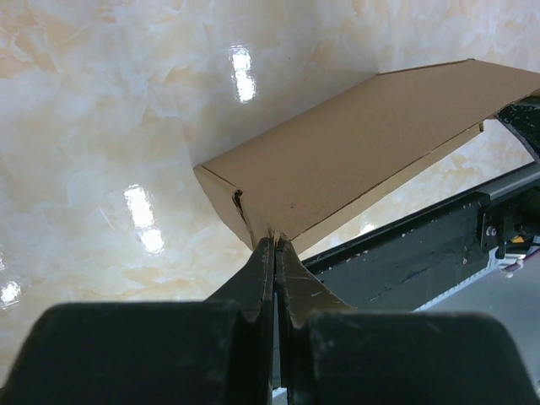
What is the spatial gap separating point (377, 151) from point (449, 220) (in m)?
0.281

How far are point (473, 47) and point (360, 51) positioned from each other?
146 mm

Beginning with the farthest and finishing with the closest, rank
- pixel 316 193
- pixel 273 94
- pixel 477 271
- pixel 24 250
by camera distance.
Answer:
1. pixel 477 271
2. pixel 273 94
3. pixel 24 250
4. pixel 316 193

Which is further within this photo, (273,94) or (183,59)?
(273,94)

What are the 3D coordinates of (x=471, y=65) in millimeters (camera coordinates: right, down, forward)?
(126, -88, 208)

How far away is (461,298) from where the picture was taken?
46.3 centimetres

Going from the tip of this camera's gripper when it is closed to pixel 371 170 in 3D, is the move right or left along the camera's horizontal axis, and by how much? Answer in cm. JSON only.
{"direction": "right", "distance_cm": 4.6}

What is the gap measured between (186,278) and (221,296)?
19.5 centimetres

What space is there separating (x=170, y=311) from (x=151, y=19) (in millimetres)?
218

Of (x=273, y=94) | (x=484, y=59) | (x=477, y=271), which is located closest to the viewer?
(x=273, y=94)

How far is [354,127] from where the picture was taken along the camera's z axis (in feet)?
0.647

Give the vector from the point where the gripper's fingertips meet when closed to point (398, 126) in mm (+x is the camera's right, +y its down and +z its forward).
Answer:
(68, -61, 32)

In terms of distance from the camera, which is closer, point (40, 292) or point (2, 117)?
point (2, 117)

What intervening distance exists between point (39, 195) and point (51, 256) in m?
0.042

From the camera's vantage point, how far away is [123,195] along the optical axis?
0.738 feet

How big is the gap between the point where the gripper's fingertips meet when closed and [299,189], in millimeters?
29

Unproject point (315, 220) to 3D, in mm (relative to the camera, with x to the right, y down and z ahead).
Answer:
(17, 7, 138)

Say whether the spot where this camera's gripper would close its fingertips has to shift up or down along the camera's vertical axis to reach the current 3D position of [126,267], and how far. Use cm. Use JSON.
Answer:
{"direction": "down", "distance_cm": 2.9}

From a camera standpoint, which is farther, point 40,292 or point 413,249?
point 413,249

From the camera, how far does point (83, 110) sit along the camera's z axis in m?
0.199

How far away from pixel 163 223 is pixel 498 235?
1.407 ft

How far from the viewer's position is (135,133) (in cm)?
21.6

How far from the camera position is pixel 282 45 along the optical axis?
0.242 m

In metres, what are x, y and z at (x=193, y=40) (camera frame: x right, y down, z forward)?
(-0.053, -0.107, 0.214)

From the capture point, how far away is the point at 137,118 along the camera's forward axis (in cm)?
21.4

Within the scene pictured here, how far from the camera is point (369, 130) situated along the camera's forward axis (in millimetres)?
188

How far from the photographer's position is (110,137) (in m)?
0.210
